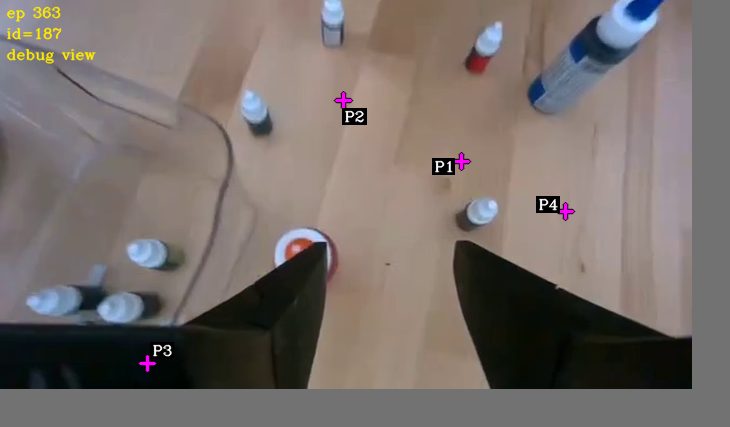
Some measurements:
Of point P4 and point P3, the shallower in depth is point P3.
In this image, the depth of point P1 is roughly 30.3 cm.
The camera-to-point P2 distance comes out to 31.3 cm.
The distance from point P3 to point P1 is 29.6 cm.
